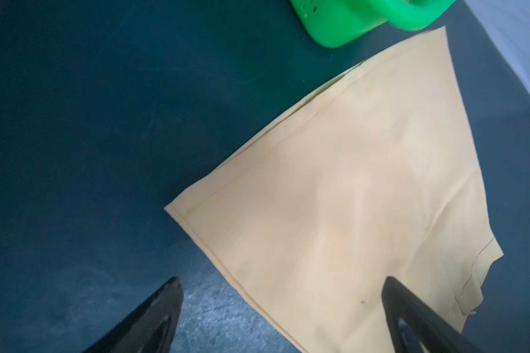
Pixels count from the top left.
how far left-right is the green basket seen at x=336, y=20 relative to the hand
52 mm right
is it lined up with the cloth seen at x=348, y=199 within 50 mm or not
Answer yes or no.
No
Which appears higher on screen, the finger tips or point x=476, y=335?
The finger tips
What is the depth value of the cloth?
Approx. 221 mm
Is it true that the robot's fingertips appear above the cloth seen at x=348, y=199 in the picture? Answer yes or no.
No
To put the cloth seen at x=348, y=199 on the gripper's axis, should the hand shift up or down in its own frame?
Down
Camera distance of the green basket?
Approx. 183 mm
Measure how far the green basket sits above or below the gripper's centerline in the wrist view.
123 mm up
